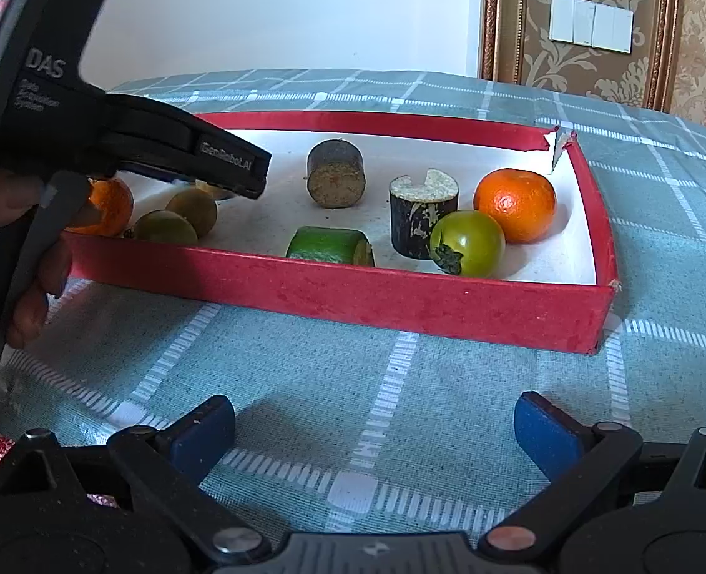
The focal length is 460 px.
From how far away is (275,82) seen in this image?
58.3 centimetres

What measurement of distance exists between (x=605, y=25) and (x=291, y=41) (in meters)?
0.61

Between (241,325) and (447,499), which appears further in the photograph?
(241,325)

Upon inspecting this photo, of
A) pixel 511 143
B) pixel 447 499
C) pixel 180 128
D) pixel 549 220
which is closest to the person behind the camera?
pixel 447 499

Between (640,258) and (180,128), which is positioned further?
(640,258)

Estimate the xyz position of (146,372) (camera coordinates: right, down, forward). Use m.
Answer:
(-0.085, 0.035, 0.177)

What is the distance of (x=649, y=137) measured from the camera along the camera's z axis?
41.1cm

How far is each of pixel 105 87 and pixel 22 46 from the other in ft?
3.21

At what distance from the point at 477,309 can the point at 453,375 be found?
0.03m

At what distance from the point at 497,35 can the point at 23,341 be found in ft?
2.70

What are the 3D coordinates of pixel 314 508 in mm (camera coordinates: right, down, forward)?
(-12, 67, 130)

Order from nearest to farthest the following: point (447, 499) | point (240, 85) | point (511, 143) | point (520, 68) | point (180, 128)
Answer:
1. point (447, 499)
2. point (180, 128)
3. point (511, 143)
4. point (240, 85)
5. point (520, 68)

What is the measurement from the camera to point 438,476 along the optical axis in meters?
0.14

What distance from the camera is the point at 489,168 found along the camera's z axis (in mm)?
313

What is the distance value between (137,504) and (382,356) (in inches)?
4.82

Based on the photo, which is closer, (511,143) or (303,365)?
(303,365)

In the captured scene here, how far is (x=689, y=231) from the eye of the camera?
0.26m

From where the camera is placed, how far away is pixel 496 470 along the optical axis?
0.14 metres

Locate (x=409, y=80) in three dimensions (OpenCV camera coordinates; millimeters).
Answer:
(71, -268, 562)

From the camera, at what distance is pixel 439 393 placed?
0.542 ft

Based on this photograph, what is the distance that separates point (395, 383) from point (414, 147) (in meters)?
0.21

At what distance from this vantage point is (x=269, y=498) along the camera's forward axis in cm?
13.3

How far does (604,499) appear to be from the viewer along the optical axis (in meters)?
0.07
